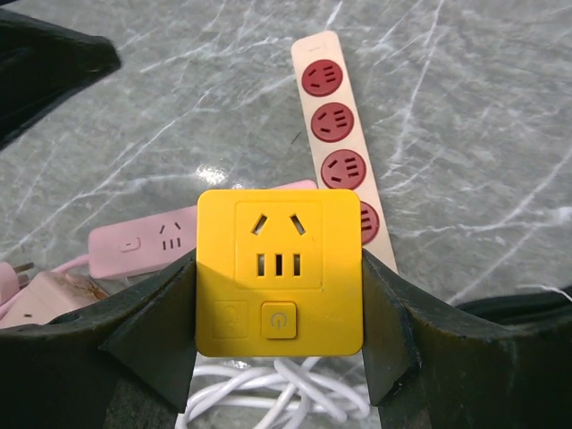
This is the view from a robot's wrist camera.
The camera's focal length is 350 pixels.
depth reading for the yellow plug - 12.3 cm
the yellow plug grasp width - 5.7 cm
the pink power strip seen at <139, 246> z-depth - 29.3 cm
